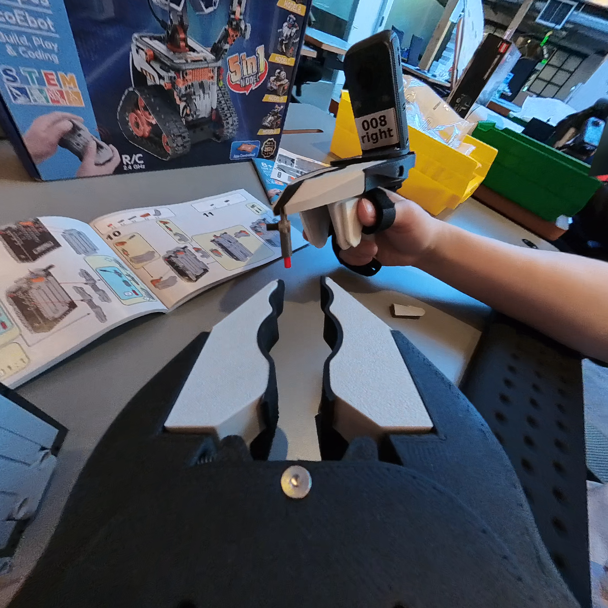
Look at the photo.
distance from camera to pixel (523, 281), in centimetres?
26.2
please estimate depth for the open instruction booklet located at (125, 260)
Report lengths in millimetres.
218
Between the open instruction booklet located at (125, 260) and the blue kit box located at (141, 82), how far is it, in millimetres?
183
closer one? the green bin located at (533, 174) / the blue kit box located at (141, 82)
blue kit box
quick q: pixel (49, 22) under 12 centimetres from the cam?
nope
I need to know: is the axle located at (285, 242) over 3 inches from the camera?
yep
